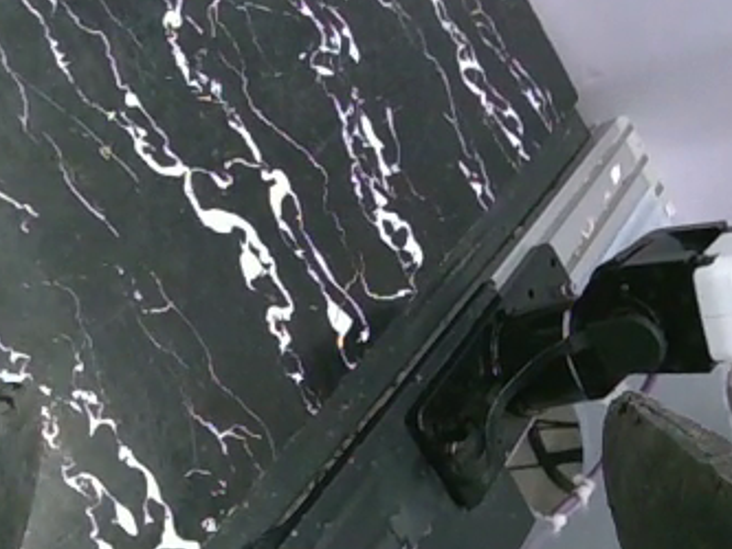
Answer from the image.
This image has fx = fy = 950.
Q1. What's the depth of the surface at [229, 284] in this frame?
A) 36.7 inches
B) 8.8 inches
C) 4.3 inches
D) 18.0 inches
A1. D)

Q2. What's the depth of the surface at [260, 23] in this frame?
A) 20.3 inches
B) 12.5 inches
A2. A)

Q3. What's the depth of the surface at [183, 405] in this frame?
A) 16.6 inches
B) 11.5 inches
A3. A)

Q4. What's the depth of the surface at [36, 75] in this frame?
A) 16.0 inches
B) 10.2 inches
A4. A)

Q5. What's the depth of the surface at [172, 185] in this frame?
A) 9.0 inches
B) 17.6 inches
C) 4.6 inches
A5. B)

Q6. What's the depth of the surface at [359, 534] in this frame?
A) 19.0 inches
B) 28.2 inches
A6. A)

